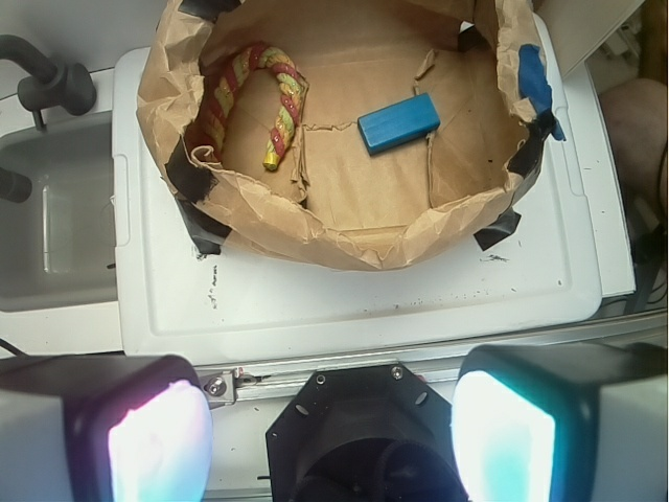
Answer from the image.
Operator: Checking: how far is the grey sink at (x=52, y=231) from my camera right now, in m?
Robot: Looks like 0.364 m.
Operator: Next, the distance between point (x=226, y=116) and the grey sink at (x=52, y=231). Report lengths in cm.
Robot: Around 24.5 cm.
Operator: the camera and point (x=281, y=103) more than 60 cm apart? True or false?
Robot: false
